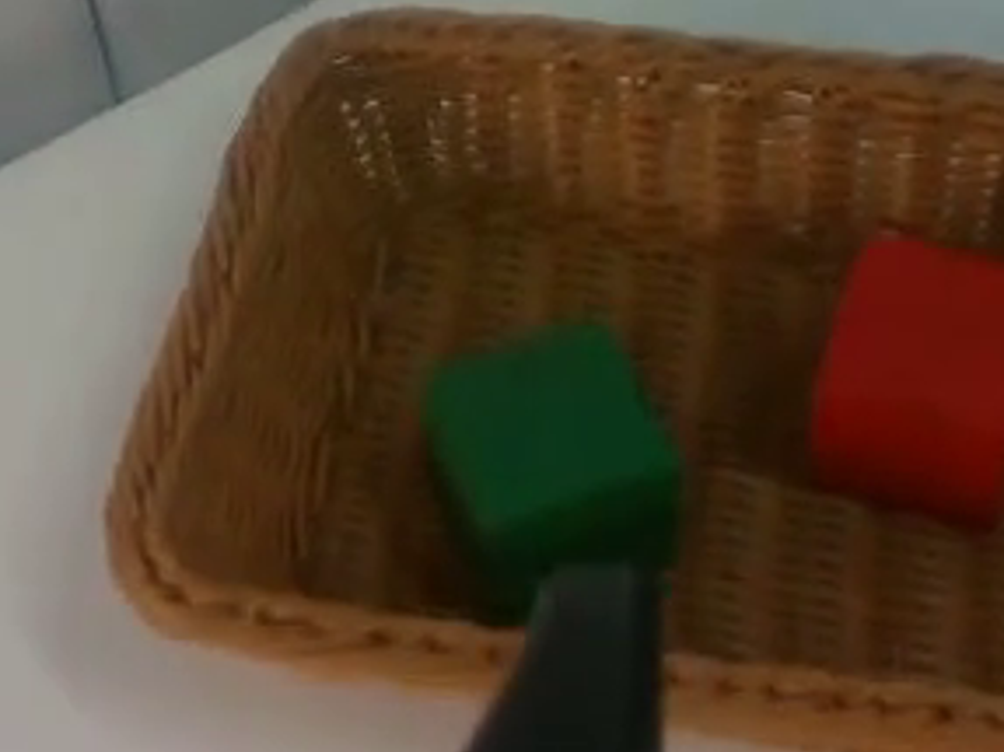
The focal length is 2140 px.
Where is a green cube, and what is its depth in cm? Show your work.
Position in the image: (554, 449)
Opposite edges: (451, 500), (663, 429)
Size in the image = √((663 - 451)² + (500 - 429)²) = 224 px
True size ≈ 5.3 cm
Distance from the camera = focal length × true size / size in the image = 2140 × 5.3 / 224 = 50.6 cm
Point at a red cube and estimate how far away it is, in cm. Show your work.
Position in the image: (932, 344)
Opposite edges: (897, 505), (955, 249)
Size in the image = √((955 - 897)² + (505 - 249)²) = 262 px
True size ≈ 6.6 cm
Distance from the camera = focal length × true size / size in the image = 2140 × 6.6 / 262 = 53.9 cm
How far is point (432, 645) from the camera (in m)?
0.472
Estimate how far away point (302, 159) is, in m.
0.573
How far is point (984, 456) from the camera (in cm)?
51.3
